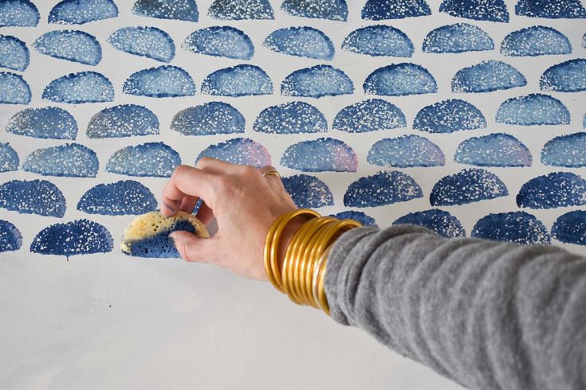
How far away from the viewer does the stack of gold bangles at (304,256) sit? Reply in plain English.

Somewhere near 64.3 centimetres.

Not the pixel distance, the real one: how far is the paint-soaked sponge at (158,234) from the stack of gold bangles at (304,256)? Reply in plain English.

Best guess: 19.4 centimetres.

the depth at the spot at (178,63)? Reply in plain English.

I'd estimate 83.1 centimetres.

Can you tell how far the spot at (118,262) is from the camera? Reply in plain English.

The depth is 78.4 centimetres.

